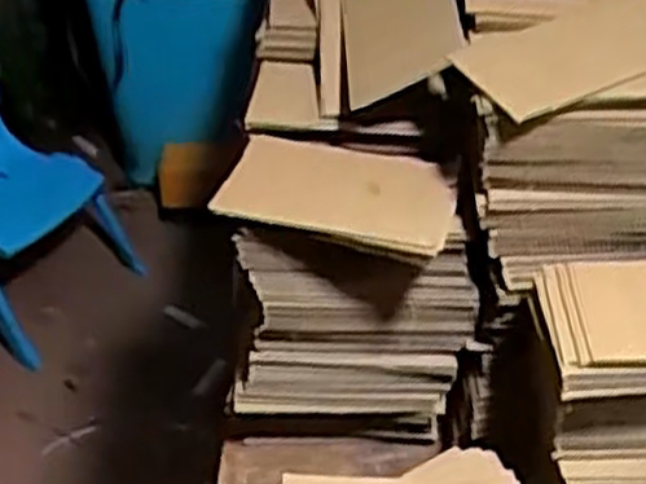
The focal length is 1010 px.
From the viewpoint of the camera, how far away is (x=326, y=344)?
26.20 inches

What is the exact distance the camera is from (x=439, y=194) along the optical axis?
23.68 inches

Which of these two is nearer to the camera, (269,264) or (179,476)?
(269,264)

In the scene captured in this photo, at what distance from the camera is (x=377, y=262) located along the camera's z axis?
61.2cm

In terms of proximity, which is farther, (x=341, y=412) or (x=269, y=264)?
(x=341, y=412)

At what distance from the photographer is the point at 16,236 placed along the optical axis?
201.9 cm

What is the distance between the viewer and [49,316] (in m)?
2.005

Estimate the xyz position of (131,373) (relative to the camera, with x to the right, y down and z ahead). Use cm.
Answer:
(-34.8, 23.9, 185.9)

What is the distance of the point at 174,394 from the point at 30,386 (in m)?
0.252

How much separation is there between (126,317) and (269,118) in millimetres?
1354

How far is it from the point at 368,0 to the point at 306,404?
294 mm

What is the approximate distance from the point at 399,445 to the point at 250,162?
0.773 ft

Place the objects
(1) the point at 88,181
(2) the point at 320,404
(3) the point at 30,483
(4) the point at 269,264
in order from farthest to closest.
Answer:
(1) the point at 88,181, (3) the point at 30,483, (2) the point at 320,404, (4) the point at 269,264

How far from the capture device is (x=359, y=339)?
665 mm

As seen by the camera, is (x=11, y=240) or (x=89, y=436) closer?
(x=89, y=436)

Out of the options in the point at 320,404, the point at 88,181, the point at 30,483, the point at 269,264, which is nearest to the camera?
the point at 269,264

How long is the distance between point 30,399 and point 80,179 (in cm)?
42.7

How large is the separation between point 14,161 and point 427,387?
57.91 inches

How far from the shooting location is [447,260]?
2.025ft

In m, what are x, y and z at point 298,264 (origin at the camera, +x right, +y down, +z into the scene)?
(-0.015, 0.014, 0.617)

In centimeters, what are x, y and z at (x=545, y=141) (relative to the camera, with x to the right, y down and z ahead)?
(12.4, -5.6, 55.8)

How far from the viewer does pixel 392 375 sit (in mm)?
684

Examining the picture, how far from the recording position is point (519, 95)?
659 mm
